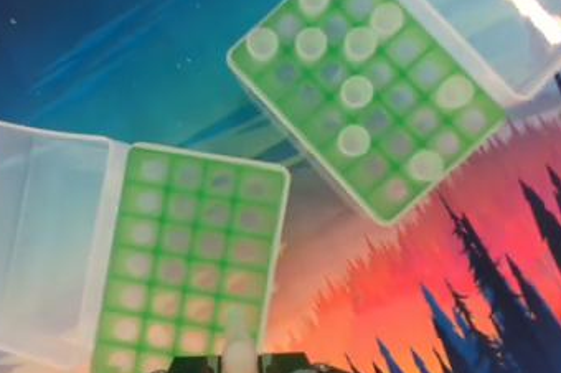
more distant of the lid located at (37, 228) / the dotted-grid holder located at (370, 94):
lid
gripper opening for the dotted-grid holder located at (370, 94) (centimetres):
8.5
